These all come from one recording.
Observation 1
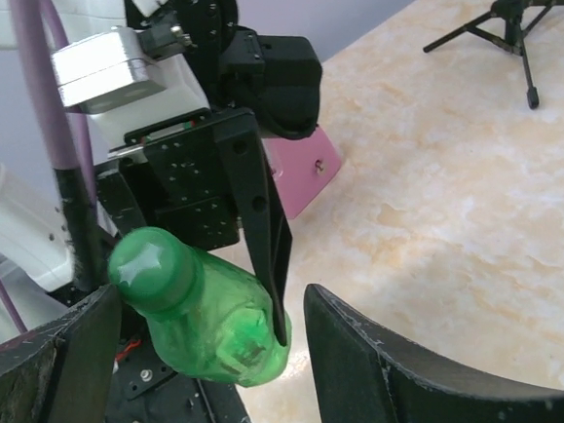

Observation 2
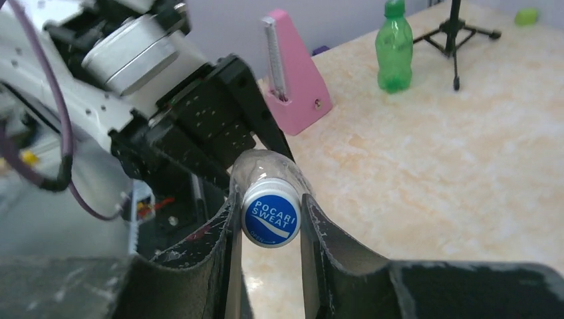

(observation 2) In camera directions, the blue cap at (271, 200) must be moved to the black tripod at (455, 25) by 0.321 meters to the right, 0.267 meters up and 0.392 meters forward.
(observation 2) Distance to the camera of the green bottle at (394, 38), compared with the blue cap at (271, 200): farther.
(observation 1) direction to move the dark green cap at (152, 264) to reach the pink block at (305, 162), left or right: right
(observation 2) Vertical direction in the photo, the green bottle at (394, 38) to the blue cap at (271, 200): down.
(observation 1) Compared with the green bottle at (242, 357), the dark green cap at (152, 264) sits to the left in the photo.
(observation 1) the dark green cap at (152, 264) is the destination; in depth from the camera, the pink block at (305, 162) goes closer
